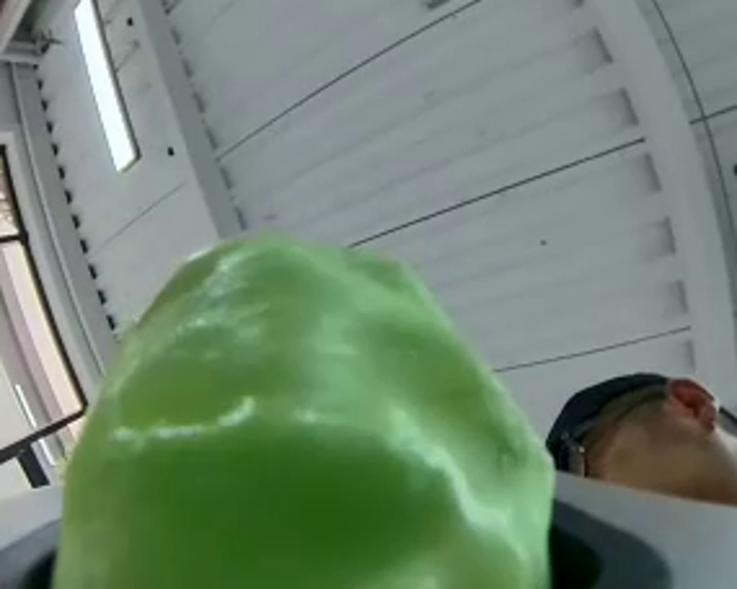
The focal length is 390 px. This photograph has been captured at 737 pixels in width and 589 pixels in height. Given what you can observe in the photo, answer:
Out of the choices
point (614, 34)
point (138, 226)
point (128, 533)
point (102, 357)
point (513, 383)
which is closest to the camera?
point (128, 533)

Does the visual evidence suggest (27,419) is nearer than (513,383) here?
No

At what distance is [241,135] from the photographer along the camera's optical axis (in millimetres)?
1880

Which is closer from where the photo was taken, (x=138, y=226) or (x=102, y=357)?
(x=138, y=226)

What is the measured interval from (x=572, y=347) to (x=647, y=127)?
89.0 centimetres

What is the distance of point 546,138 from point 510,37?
0.412 metres

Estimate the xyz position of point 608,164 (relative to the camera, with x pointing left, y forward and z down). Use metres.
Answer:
(-0.901, 1.325, -0.470)

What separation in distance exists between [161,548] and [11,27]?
13.576 ft

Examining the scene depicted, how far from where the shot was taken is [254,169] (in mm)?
1909

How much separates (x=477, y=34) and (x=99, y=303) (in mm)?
3328

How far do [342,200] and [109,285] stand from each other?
88.04 inches

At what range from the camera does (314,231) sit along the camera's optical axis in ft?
6.161

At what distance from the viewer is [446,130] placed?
59.71 inches

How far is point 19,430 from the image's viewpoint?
2.374 meters

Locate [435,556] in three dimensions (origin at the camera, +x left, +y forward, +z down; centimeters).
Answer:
(-1.2, 6.0, 4.4)

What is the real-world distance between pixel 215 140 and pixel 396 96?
3.438 feet

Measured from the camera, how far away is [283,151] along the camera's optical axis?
1818 millimetres

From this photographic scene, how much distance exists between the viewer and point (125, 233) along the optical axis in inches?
97.98

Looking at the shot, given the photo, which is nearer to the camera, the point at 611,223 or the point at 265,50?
the point at 611,223

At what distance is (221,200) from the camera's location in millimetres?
1942

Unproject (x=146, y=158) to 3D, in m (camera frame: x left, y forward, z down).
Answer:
(1.437, 2.206, -0.899)

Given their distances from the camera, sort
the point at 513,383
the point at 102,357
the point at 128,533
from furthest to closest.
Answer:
the point at 102,357 > the point at 513,383 > the point at 128,533

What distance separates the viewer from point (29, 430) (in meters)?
2.445
